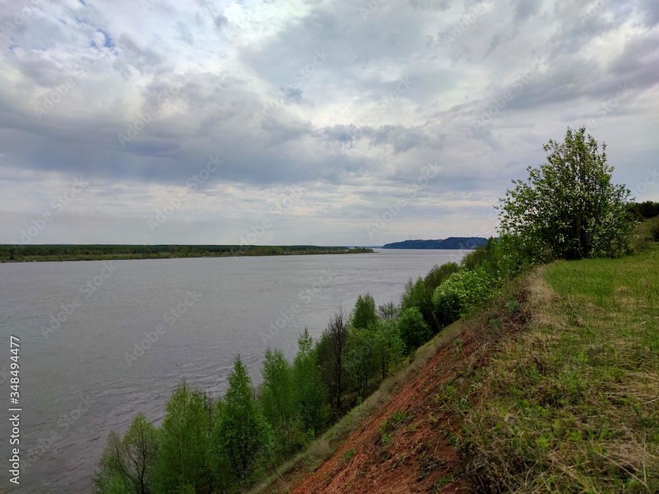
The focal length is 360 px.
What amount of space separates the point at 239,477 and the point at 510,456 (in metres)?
28.5

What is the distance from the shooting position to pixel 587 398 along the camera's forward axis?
4.95 m

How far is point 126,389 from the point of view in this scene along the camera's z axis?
33.8 meters

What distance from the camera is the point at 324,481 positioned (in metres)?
9.34

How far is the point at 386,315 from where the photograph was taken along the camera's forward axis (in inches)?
2148

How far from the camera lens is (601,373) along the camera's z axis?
17.7ft

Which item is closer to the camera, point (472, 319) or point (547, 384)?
point (547, 384)

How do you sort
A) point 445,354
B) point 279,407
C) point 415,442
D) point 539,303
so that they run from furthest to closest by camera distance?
point 279,407, point 445,354, point 539,303, point 415,442

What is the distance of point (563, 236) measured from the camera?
16.8 meters

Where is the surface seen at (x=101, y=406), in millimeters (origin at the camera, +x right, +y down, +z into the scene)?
(-19457, 13656, 30688)

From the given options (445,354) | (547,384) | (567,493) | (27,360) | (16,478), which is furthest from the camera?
(27,360)

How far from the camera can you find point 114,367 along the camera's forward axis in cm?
3819

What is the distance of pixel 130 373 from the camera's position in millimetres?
37000

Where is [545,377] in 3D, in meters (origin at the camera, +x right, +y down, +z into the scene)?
(3.31, 2.00, 5.49)

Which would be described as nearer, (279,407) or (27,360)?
(279,407)

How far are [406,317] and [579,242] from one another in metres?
29.5

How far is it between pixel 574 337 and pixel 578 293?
10.4 feet

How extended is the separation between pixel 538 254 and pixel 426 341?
28835mm

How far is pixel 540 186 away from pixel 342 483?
624 inches

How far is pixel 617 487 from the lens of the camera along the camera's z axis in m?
3.59

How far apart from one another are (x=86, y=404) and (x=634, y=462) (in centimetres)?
3772

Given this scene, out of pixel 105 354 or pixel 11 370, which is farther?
pixel 105 354

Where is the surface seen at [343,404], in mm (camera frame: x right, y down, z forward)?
(1533, 17001, 38844)
